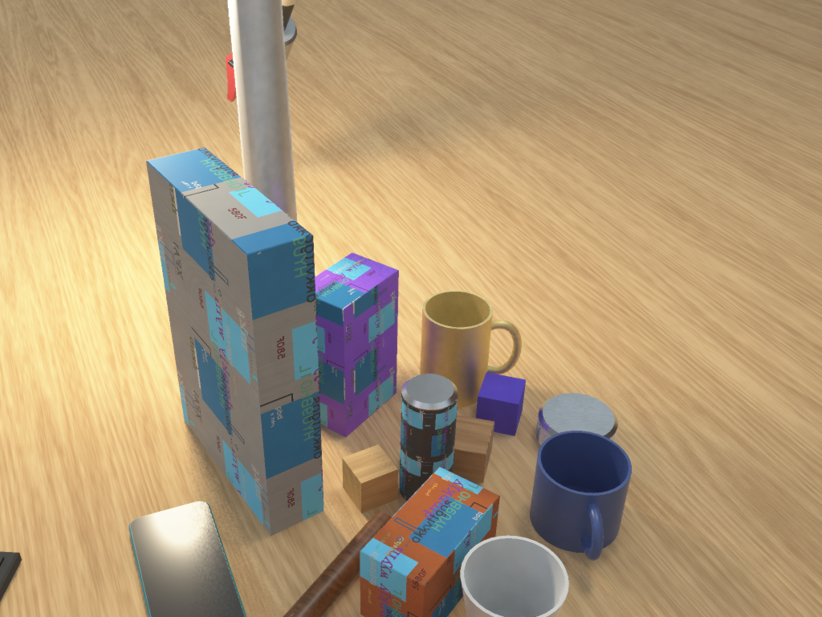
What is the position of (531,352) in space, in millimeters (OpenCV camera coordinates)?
(150, 54, 1128)

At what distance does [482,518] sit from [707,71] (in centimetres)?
157.0

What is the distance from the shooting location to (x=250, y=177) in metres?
0.986

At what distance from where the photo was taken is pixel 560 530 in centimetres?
85.1

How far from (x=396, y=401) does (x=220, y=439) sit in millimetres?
220

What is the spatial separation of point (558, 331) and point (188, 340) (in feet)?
1.613

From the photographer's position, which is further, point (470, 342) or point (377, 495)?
point (470, 342)

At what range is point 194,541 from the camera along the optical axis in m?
0.849

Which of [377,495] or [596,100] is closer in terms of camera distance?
[377,495]

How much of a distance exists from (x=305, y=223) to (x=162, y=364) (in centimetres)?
38.8

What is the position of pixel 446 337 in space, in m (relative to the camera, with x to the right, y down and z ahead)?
(0.039, 0.031, 0.982)

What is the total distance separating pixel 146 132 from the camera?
65.90 inches

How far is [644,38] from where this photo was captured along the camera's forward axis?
2.237m

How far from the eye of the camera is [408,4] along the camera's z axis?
8.019 feet

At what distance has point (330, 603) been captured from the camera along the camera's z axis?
2.582 feet

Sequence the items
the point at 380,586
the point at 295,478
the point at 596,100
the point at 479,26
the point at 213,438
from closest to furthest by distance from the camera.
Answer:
the point at 380,586 → the point at 295,478 → the point at 213,438 → the point at 596,100 → the point at 479,26

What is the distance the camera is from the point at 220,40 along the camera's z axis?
214.0 cm
